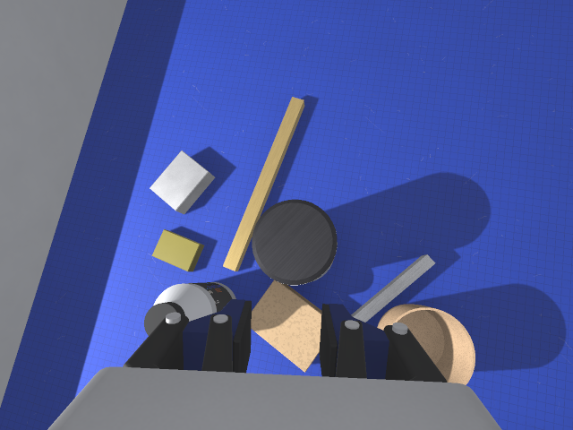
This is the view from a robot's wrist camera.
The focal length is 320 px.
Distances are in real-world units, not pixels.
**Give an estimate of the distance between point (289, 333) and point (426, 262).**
16.2 cm.

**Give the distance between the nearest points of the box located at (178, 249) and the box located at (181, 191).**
2.5 cm.

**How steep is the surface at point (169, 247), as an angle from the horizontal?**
0°.

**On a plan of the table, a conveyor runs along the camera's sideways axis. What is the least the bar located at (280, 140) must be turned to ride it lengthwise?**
69°.

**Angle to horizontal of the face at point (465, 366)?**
90°.

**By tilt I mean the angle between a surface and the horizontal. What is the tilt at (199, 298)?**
55°.

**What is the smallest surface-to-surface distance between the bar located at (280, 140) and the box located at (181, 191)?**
5.8 cm.

